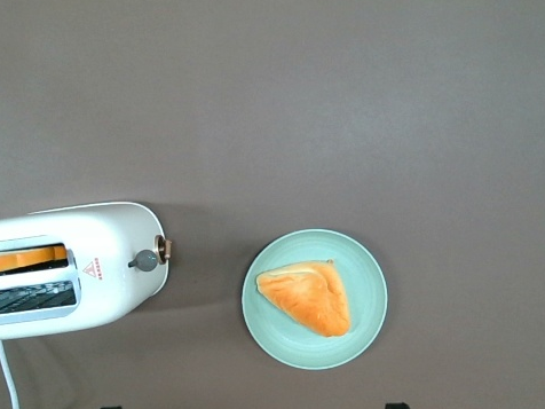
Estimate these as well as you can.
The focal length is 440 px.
In the direction the gripper is pointing, how far off is the toaster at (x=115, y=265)?
a: 19.3 centimeters
b: 51.2 centimeters
c: 31.4 centimeters

c

Horizontal alignment with the toaster requires moving which way, left or right?
a: left
b: right

a

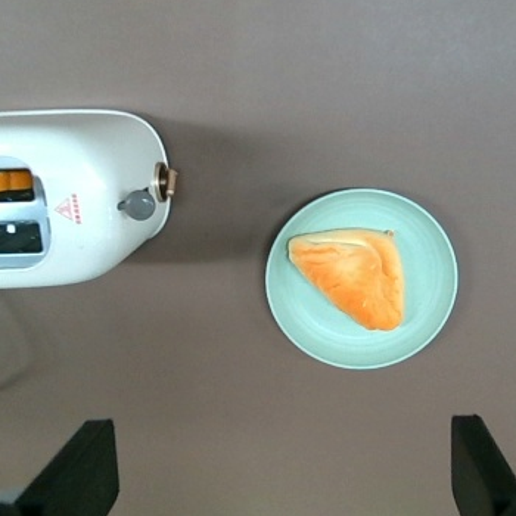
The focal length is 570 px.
In the direction the gripper is pointing, how far off is the toaster?
a: 28.5 centimeters
b: 16.4 centimeters

a

Horizontal alignment with the toaster requires moving which way, left or right?
a: left
b: right

a

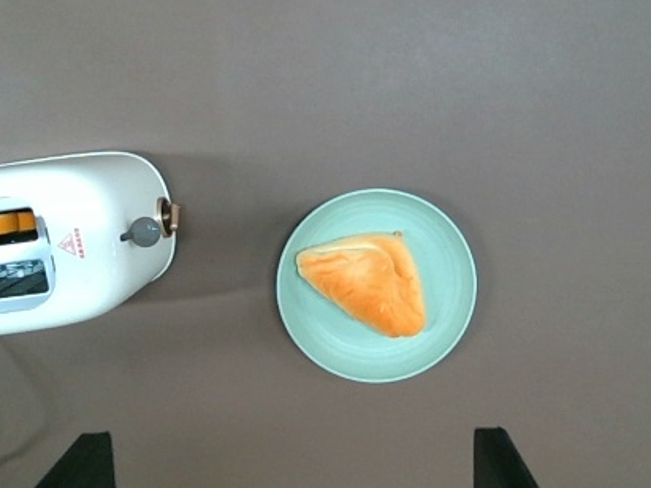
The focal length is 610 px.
In the direction the gripper is pointing, how far off is the toaster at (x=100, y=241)?
a: 31.7 centimeters
b: 64.8 centimeters
c: 132.4 centimeters
d: 15.5 centimeters

a

Horizontal alignment with the toaster requires moving which way, left or right?
a: right
b: left

b

